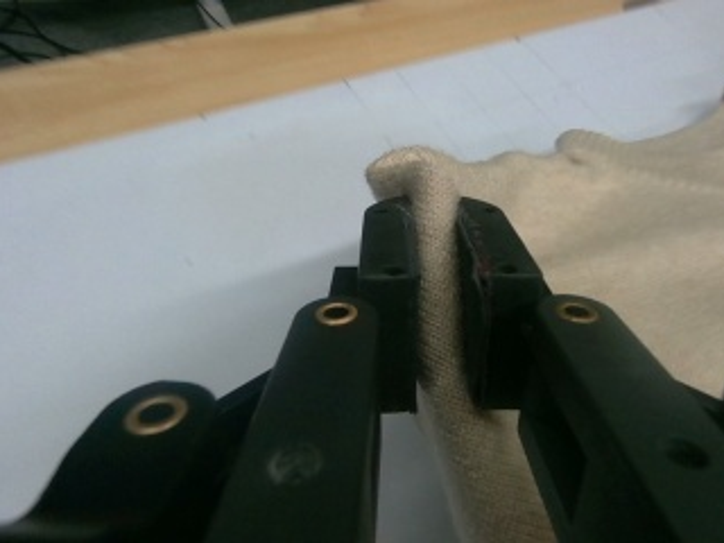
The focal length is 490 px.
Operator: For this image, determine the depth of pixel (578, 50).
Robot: 302 millimeters
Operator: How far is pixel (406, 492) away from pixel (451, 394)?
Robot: 79 millimeters
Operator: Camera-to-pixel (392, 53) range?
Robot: 321 millimeters
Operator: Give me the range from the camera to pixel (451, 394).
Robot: 98 millimeters
